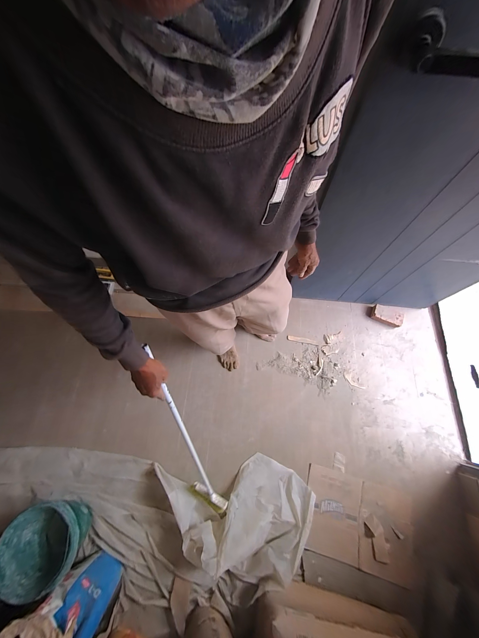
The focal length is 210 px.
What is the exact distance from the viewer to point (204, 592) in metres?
0.83

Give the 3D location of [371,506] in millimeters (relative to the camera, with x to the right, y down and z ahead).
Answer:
(571, 808, 926)

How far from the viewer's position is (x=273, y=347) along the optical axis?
1.19m

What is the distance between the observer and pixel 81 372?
3.784 ft

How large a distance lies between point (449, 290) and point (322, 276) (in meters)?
0.68

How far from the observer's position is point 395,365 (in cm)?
114.5

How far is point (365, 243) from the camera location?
82.1cm

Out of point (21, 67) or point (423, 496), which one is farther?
point (423, 496)

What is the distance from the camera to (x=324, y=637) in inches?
26.21

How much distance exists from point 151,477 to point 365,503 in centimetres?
95.4

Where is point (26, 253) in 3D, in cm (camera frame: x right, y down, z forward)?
(-22.6, -7.0, 22.8)

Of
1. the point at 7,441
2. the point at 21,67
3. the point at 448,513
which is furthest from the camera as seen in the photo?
the point at 7,441

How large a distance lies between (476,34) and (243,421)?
4.291ft

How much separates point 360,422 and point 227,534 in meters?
0.75

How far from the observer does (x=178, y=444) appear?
102.8 cm

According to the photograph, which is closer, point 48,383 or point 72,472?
point 72,472

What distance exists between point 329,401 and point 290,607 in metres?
0.72

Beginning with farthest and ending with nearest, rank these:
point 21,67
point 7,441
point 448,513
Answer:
point 7,441, point 448,513, point 21,67

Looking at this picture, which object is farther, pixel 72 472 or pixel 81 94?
pixel 72 472

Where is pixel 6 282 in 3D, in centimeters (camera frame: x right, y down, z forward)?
(-146.5, -23.1, 135.1)

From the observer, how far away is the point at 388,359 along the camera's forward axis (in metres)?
1.17

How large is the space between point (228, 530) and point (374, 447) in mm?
737

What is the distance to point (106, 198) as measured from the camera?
163 millimetres
